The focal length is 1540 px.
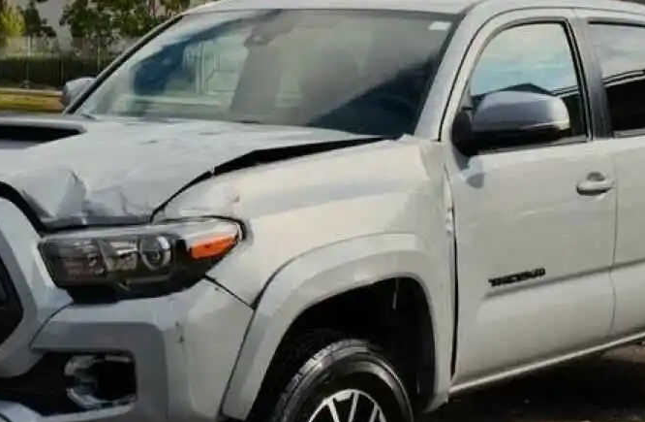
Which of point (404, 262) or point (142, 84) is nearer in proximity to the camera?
point (404, 262)

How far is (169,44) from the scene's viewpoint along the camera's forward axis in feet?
20.9

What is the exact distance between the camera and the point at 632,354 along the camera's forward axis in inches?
359

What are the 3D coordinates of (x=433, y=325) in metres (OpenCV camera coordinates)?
(0.37, 0.38, 5.14)

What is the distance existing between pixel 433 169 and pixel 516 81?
0.83m

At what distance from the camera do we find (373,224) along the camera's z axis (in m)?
4.87

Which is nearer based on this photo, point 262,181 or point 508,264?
point 262,181

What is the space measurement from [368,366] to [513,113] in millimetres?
1108

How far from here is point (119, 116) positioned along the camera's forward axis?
5.83 metres

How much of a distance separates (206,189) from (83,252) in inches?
16.6

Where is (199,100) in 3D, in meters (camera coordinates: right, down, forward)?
(-0.47, -0.42, 5.87)

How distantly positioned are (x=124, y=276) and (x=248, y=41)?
199 cm

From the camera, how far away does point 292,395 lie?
178 inches

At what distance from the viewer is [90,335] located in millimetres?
4215

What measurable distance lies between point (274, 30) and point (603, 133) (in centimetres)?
140

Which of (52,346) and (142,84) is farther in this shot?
(142,84)

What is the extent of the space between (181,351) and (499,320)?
1653mm

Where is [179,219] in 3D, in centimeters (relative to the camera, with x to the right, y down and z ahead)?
(-40, 2, 435)

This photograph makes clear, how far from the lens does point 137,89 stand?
613 centimetres

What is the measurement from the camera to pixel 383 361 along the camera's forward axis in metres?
4.87

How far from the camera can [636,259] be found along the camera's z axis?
6343 mm
